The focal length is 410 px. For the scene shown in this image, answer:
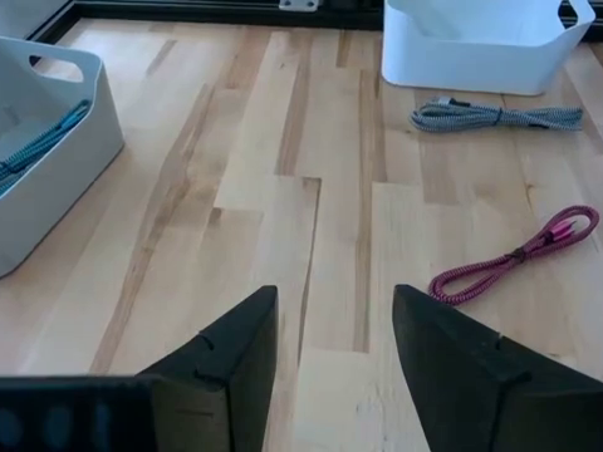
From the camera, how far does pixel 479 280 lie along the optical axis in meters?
0.29

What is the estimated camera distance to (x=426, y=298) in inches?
3.73

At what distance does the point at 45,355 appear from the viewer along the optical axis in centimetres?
26.3

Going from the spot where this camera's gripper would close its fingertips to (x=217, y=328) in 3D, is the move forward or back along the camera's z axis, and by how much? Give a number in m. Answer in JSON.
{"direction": "back", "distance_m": 0.031}

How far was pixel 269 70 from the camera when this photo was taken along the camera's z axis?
480 millimetres

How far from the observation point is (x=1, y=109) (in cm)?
39.2

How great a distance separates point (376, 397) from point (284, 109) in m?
0.30

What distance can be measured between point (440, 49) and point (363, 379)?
13.09 inches

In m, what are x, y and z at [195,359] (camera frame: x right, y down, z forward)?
(-0.017, 0.022, 0.065)

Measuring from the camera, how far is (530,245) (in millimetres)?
303

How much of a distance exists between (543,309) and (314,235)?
0.17 metres

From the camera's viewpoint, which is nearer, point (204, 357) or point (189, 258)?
point (204, 357)

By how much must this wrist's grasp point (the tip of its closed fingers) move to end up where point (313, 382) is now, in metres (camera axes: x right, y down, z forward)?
(-0.002, 0.078, 0.143)

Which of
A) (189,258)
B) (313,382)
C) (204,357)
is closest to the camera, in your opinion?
(204,357)

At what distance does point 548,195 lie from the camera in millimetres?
352

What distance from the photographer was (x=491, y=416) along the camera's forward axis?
0.200 ft

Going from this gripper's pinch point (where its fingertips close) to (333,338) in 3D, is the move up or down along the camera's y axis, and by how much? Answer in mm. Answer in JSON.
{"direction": "down", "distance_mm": 55}

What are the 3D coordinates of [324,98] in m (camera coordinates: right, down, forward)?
(0.025, -0.139, 0.444)

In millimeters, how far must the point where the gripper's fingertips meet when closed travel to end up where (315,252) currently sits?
205

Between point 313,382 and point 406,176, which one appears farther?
point 406,176

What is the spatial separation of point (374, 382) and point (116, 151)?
306 mm

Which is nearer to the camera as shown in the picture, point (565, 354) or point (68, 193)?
point (565, 354)

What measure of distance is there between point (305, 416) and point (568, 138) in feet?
1.20

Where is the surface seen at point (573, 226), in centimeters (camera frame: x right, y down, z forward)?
(21.8, 0.1, 32.5)

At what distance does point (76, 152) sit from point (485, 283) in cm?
33.5

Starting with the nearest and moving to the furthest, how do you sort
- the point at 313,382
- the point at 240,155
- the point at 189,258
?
the point at 313,382
the point at 189,258
the point at 240,155

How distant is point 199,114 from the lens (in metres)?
0.43
